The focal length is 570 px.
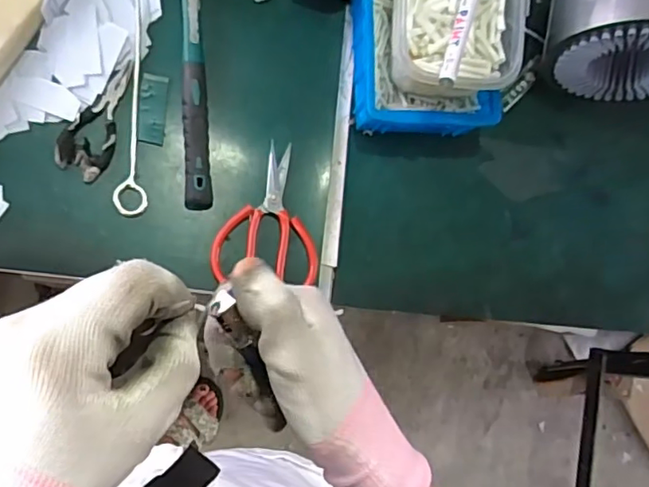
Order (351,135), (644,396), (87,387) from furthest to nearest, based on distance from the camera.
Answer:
(644,396) → (351,135) → (87,387)

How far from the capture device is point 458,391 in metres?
1.395

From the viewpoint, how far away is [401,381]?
1.375 m

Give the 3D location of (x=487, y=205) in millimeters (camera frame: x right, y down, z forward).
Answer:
(175, -39, 650)

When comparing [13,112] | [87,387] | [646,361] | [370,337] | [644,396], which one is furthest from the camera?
[644,396]

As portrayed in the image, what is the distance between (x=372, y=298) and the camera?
0.609 m

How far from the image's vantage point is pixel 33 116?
0.547 m

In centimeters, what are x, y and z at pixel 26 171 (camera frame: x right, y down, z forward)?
(-29.2, -7.0, 54.1)

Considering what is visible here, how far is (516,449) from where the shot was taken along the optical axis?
4.683 ft

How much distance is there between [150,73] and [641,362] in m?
1.097

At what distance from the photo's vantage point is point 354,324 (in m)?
1.346

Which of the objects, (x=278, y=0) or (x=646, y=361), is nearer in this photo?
(x=278, y=0)

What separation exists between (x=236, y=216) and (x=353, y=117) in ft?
0.545

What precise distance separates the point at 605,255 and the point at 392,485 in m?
0.518

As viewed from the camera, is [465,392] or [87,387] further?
[465,392]

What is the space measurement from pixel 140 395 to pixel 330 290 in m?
0.398

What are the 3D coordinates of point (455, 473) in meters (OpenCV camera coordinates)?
(0.309, 0.551, 1.353)

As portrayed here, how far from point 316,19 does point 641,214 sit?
437mm

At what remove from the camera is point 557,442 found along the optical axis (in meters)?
1.412

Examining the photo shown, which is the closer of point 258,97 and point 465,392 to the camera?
point 258,97

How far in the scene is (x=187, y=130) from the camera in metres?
0.567

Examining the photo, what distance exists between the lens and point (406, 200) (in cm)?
63.8

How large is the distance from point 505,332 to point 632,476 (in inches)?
19.55
